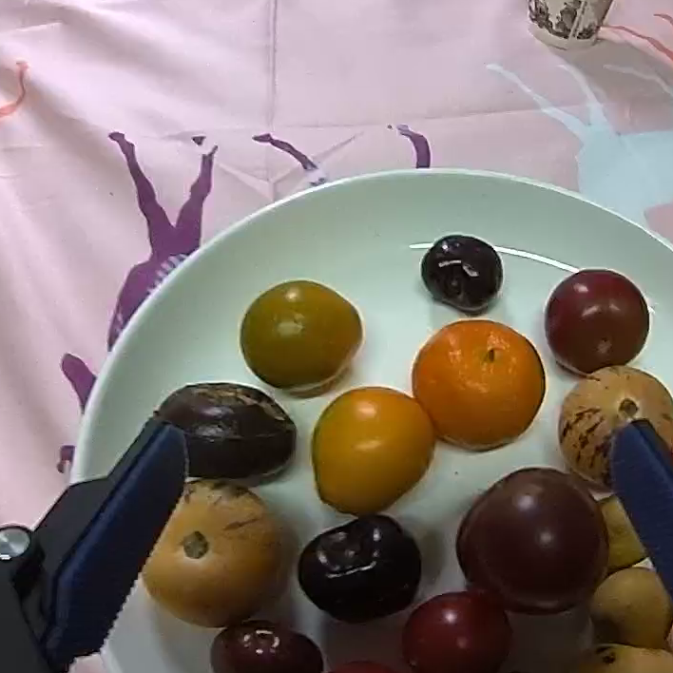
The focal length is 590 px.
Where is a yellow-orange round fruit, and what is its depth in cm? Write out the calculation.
Location: (373, 438)
Opposite edges: (311, 451), (432, 451)
Size in the image = 432 - 311 = 121 px
True size ~ 3.8 cm
Depth = focal length * true size / size in the image = 590 * 3.8 / 121 = 18.5 cm
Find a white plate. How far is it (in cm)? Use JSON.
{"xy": [336, 228], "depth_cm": 23.8}
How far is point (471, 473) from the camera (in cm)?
19.5
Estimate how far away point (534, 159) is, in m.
0.305
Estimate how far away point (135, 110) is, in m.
0.323
